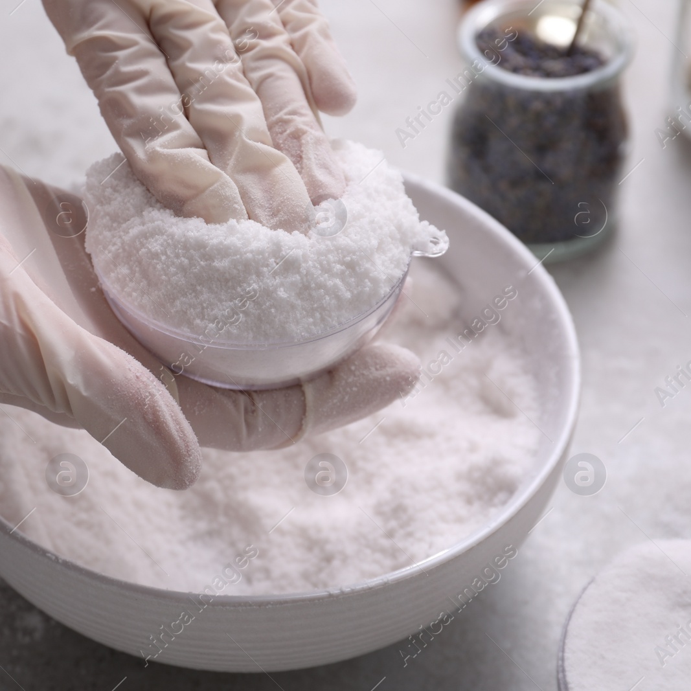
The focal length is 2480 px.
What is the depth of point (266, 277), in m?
0.674
